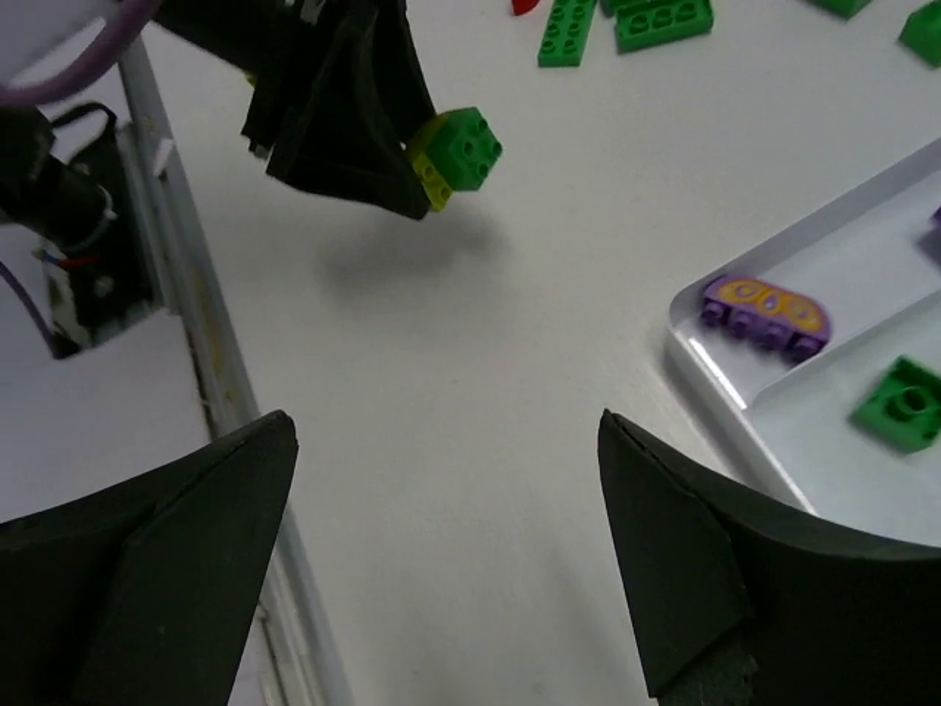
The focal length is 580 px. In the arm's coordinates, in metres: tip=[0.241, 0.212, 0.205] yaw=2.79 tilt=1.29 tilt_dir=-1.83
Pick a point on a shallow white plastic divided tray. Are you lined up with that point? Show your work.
Shallow white plastic divided tray: at (863, 256)
Where the gripper would land if lowered vertically: (567, 517)
Gap right in the image ≈ 0.173 m
Gap up in the image ≈ 0.134 m
Image right, in the arm's axes = (cos(yaw), sin(yaw)) = (cos(2.79), sin(2.79)) = (-0.939, 0.344)
Image up, in the arm's axes = (-sin(yaw), cos(yaw)) = (-0.344, -0.939)
Move = gap right × image right + gap up × image up = 0.173 × (-0.939, 0.344) + 0.134 × (-0.344, -0.939) = (-0.209, -0.066) m
New position = tip + move = (0.241, 0.212) + (-0.209, -0.066) = (0.032, 0.146) m
Length of the move = √((-0.209)² + (-0.066)²) = 0.219 m
Lined up (within 0.02 m)? 0.219 ≥ 0.02, so no
